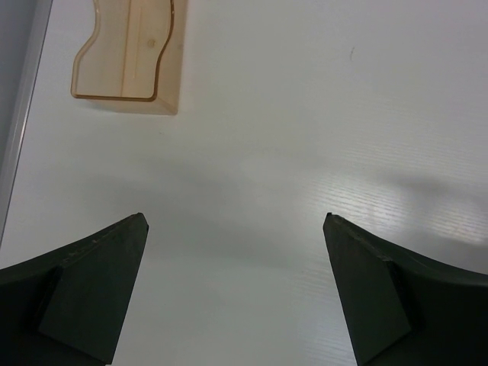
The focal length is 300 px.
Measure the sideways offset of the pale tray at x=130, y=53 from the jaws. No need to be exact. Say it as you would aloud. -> Five inches left.
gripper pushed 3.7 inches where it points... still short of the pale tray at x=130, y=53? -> Yes.
